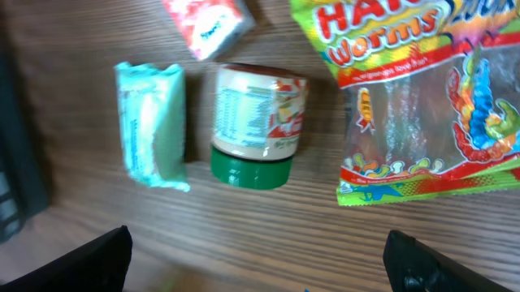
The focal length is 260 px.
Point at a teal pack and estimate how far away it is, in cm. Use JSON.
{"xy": [150, 88], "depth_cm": 23.3}
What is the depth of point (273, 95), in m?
0.17
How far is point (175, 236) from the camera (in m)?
0.32
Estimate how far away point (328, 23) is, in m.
0.17
